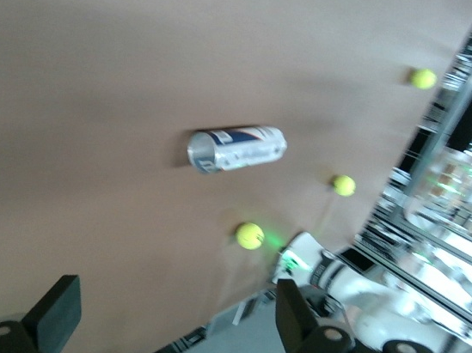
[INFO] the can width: 77 mm.
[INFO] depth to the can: 607 mm.
